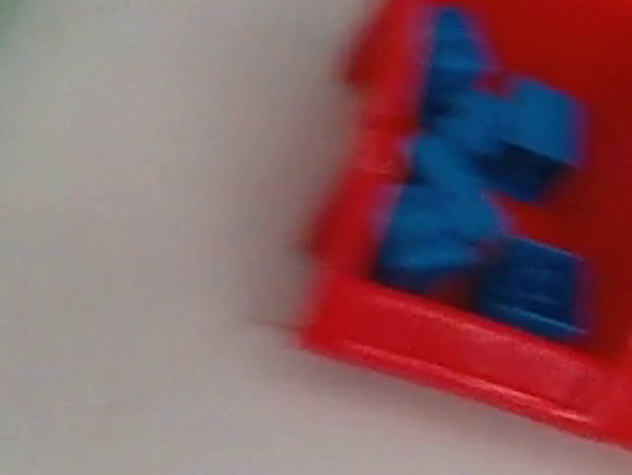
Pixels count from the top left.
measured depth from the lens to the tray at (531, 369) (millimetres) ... 308
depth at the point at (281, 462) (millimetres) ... 302
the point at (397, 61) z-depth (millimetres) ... 300
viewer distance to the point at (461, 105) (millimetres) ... 364
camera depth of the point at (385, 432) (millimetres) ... 320
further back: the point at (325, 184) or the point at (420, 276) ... point at (325, 184)
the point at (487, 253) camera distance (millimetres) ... 325
